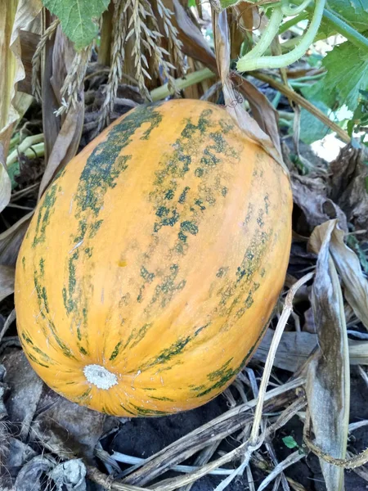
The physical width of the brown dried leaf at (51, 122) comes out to 45 mm.
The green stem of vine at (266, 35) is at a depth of 758 mm.
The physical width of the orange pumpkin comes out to 249 mm.
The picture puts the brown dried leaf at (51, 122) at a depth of 966 mm.
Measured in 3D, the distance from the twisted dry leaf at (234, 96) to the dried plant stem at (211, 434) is 362 mm.
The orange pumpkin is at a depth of 732 mm.
